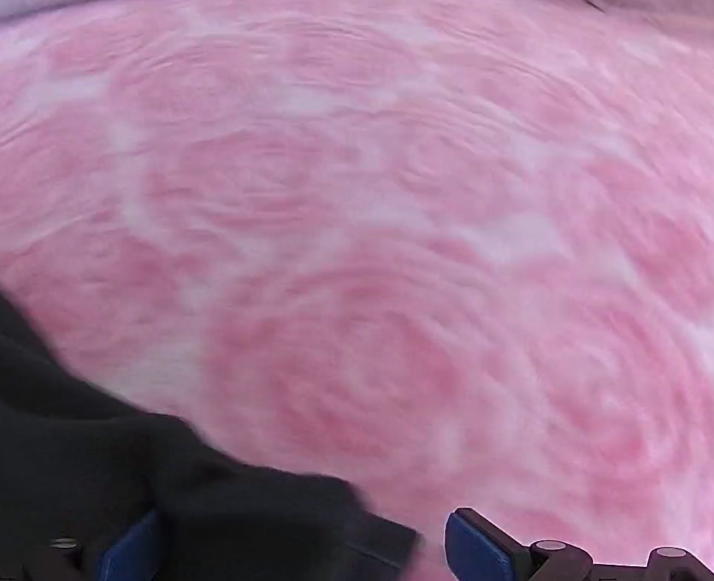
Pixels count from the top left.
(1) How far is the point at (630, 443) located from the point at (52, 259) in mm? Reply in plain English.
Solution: From the point at (630, 443) to the point at (52, 259) it is 269mm.
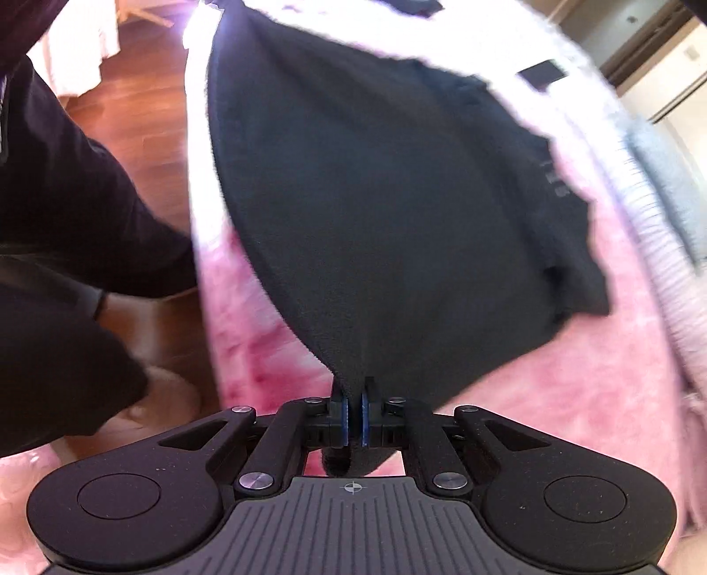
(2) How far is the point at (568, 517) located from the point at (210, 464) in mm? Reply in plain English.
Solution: From the point at (568, 517) to the point at (210, 464) it is 71mm.
